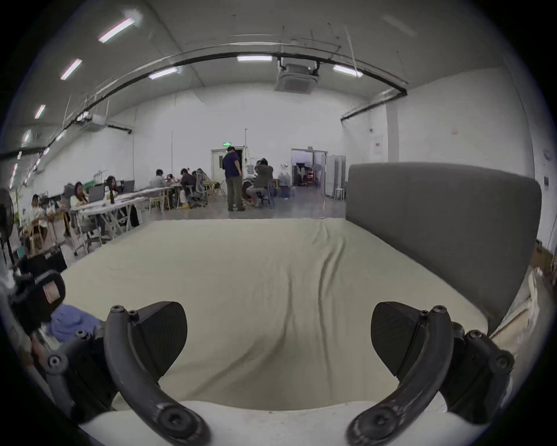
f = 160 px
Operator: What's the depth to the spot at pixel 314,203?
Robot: 5.46 metres
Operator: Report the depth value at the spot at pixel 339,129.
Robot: 6.68 metres
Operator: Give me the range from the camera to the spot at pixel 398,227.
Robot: 0.79 metres
